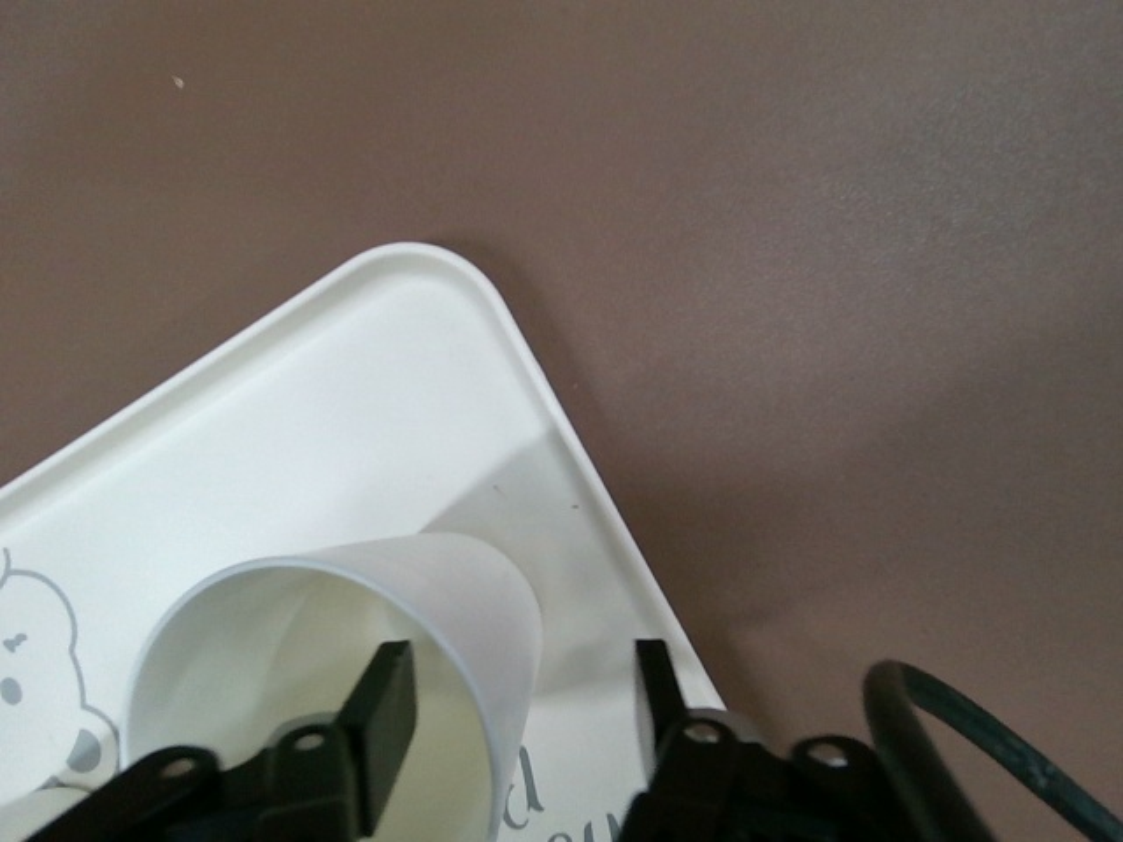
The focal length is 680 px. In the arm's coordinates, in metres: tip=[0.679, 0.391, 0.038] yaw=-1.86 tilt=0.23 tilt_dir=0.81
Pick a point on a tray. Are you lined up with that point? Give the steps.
Tray: pixel (383, 407)
Going straight down, the gripper lands at: (520, 670)
Offset right in the picture ≈ -0.052 m
Offset up in the picture ≈ 0.065 m
Picture right, in the arm's axes = (cos(yaw), sin(yaw)) = (cos(-1.86), sin(-1.86)) = (-0.285, -0.958)
Picture up, in the arm's axes = (-sin(yaw), cos(yaw)) = (0.958, -0.285)
Move = offset right × picture right + offset up × picture up = -0.052 × (-0.285, -0.958) + 0.065 × (0.958, -0.285) = (0.077, 0.031) m
Goal = tip + move = (0.679, 0.391) + (0.077, 0.031) = (0.756, 0.422) m
Distance to move = √(0.077² + 0.031²) = 0.083 m
Lined up (within 0.02 m)? 0.083 ≥ 0.02, so no
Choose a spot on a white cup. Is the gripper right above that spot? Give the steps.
White cup: pixel (267, 644)
Going straight down, the gripper lands at: (520, 670)
Offset right in the picture ≈ -0.062 m
Offset up in the picture ≈ 0.006 m
Picture right, in the arm's axes = (cos(yaw), sin(yaw)) = (cos(-1.86), sin(-1.86)) = (-0.285, -0.958)
Picture up, in the arm's axes = (-sin(yaw), cos(yaw)) = (0.958, -0.285)
Move = offset right × picture right + offset up × picture up = -0.062 × (-0.285, -0.958) + 0.006 × (0.958, -0.285) = (0.023, 0.058) m
Goal = tip + move = (0.679, 0.391) + (0.023, 0.058) = (0.702, 0.449) m
Distance to move = √(0.023² + 0.058²) = 0.062 m
Lined up (within 0.02 m)? 0.062 ≥ 0.02, so no
